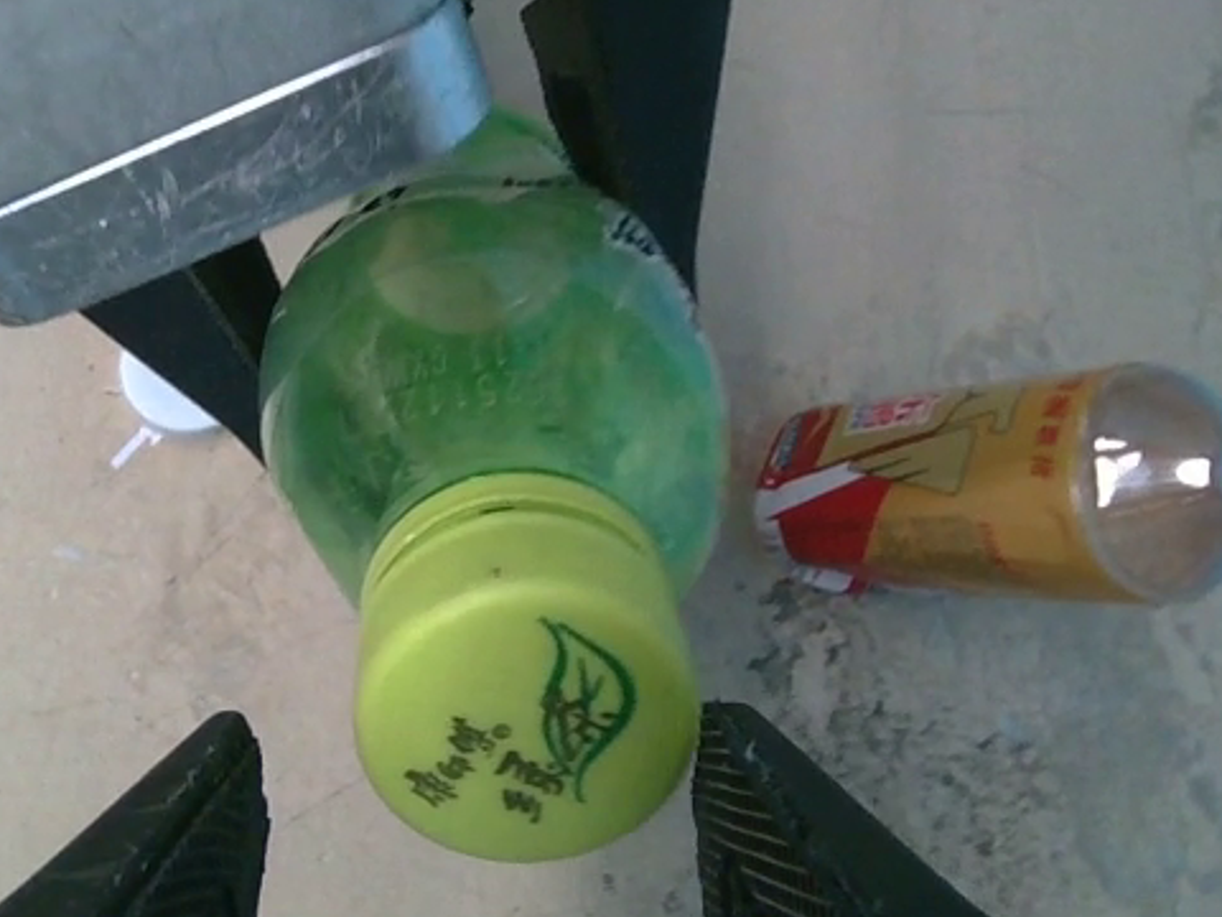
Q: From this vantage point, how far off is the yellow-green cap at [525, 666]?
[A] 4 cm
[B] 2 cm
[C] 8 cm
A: [C] 8 cm
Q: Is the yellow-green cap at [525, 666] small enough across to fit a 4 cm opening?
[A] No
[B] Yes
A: [B] Yes
